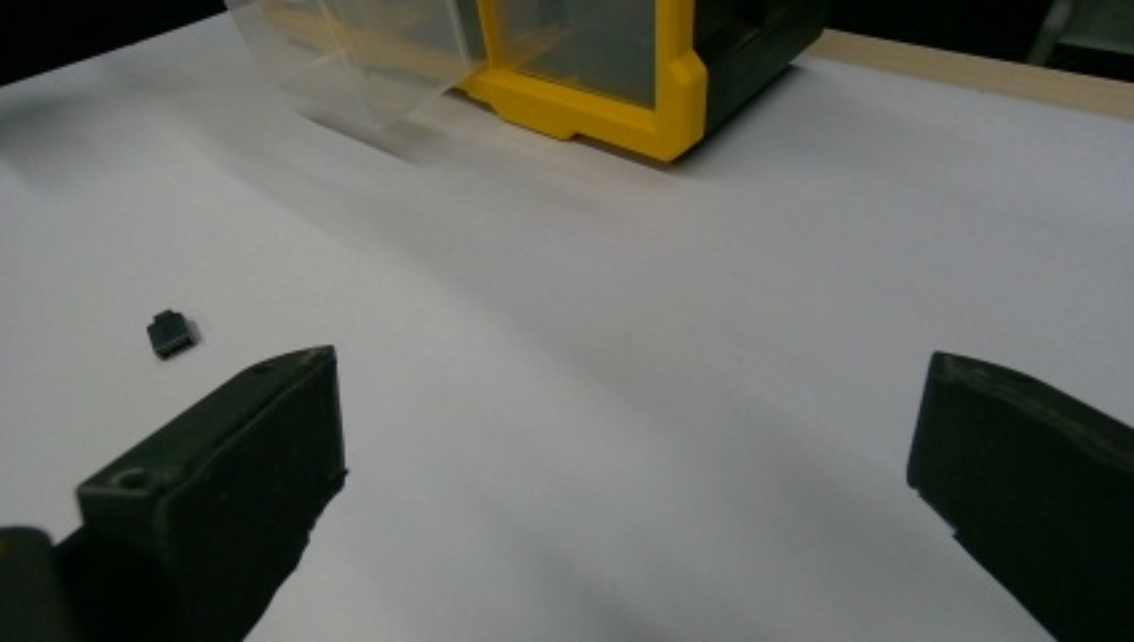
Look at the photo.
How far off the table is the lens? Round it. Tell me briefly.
The lens's height over the table is 0.17 meters.
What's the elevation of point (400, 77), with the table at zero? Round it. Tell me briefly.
Point (400, 77) is 0.04 meters above the table.
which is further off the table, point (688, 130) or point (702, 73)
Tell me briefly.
The one that's higher is point (702, 73).
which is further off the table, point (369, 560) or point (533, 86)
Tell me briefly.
The one that's higher is point (533, 86).
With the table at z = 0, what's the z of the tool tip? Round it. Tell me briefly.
The tool tip's height over the table is 0.08 meters.
